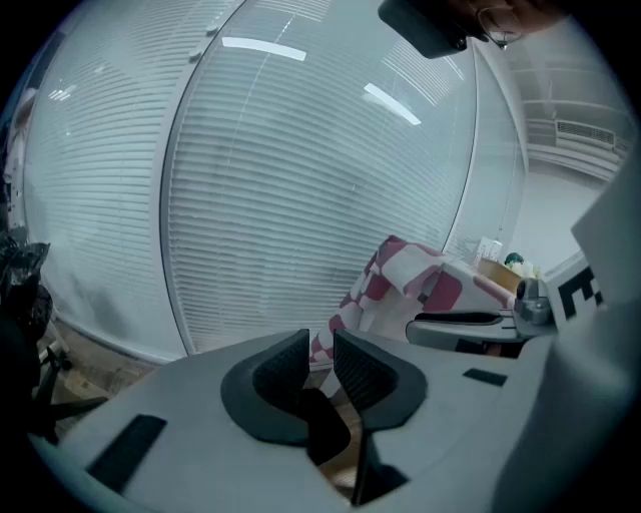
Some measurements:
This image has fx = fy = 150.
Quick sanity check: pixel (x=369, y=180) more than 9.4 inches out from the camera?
yes

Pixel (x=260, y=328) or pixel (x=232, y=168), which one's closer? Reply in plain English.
That's pixel (x=232, y=168).

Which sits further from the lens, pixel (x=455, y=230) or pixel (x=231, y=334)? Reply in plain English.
Pixel (x=455, y=230) is the farther one.

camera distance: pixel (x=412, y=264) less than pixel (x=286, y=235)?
yes

